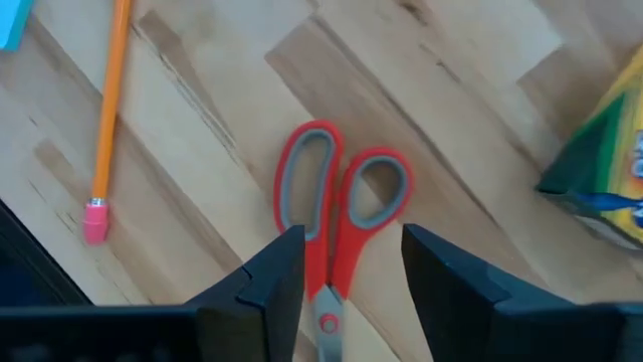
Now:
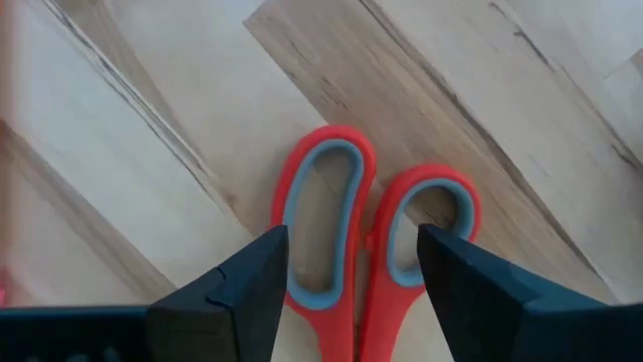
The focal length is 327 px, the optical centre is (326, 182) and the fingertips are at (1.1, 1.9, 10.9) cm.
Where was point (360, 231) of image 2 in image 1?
[332, 191]
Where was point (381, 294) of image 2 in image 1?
[345, 235]
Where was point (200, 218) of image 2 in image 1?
[231, 179]
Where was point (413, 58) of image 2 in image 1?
[370, 80]
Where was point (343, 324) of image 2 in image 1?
[319, 254]
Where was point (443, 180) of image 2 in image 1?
[387, 157]
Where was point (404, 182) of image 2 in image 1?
[361, 157]
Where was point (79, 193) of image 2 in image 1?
[159, 163]
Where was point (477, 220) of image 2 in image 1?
[411, 185]
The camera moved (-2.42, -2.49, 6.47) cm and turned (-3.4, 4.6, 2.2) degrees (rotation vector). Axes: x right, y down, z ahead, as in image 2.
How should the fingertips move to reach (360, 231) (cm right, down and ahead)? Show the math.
Match in image 1: (332, 191)
Lens distortion: small
With the camera's turn undone = (332, 191) rotated by (3.4, -4.6, -2.2) degrees = (306, 172)
Disparity in y = 172 − 231 = -59 px
Pixels from centre = 172 − 182 = -10 px
Depth = (focal length × move down − pixels from centre × move ahead) ÷ disparity = (327 × (-2.49) − (-10) × 6.47) ÷ (-59) = (-814.23 − (-64.7)) ÷ (-59) = -749.53 ÷ (-59) = 12.7 cm
Right of the camera = (x − centre x) × depth ÷ focal length = (360 − 326) × 12.7 ÷ 327 = 1.3 cm
Down from the camera = (y − centre y) × depth ÷ focal length = (231 − 182) × 12.7 ÷ 327 = 1.9 cm
Offset = (right, down, depth) − fingertips = (1.3, 1.9, 12.7) − (1.1, 1.9, 10.9) = (0.2, 0.0, 1.8) cm
If I closed now, would that point be between the fingertips? no
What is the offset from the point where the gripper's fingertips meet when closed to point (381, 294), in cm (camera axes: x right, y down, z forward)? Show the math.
Match in image 1: (345, 235)
Lens distortion: small
With the camera's turn undone = (345, 235) rotated by (3.4, -4.6, -2.2) degrees = (320, 215)
Disparity in y = 215 − 294 = -79 px
Pixels from centre = 215 − 182 = 33 px
Depth = (focal length × move down − pixels from centre × move ahead) ÷ disparity = (327 × (-2.49) − 33 × 6.47) ÷ (-79) = (-814.23 − 213.51) ÷ (-79) = -1027.74 ÷ (-79) = 13.0 cm
Right of the camera = (x − centre x) × depth ÷ focal length = (381 − 326) × 13.0 ÷ 327 = 2.2 cm
Down from the camera = (y − centre y) × depth ÷ focal length = (294 − 182) × 13.0 ÷ 327 = 4.5 cm
Offset = (right, down, depth) − fingertips = (2.2, 4.5, 13.0) − (1.1, 1.9, 10.9) = (1.1, 2.6, 2.1) cm
If I closed now, would that point be between the fingertips? no
